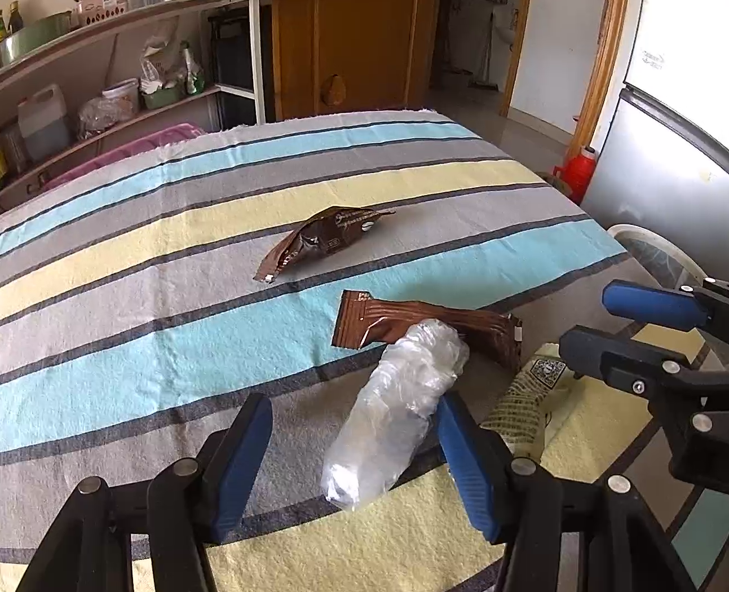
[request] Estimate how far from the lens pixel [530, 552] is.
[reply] Seen from the camera, pixel [530, 552] lies at a depth of 45 mm.
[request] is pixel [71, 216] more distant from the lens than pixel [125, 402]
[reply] yes
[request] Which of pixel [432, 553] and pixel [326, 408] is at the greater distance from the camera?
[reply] Of pixel [432, 553] and pixel [326, 408], the more remote from the camera is pixel [326, 408].
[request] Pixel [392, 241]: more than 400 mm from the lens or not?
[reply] no
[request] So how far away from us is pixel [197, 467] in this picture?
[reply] Along the camera's viewing axis, pixel [197, 467] is 70 mm out.
